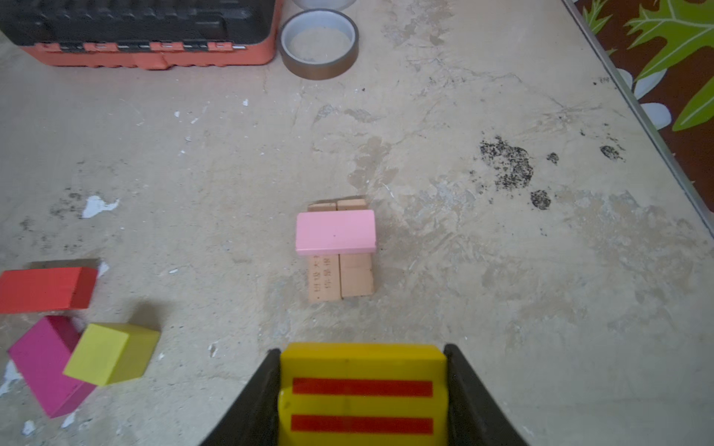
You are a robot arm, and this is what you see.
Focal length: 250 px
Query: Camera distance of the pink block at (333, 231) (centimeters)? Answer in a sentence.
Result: The distance from the camera to the pink block at (333, 231) is 19 centimeters.
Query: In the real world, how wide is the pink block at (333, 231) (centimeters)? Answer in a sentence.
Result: To fit around the pink block at (333, 231), the fingers should spread 3 centimeters.
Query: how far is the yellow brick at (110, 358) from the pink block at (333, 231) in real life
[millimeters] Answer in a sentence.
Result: Between the pink block at (333, 231) and the yellow brick at (110, 358), the distance is 161 millimeters.
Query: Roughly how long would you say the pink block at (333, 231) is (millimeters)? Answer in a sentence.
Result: The object referred to as the pink block at (333, 231) is roughly 59 millimeters long.
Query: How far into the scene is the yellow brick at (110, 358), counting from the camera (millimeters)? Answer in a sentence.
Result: Relative to the camera, the yellow brick at (110, 358) sits at a depth of 160 millimeters.
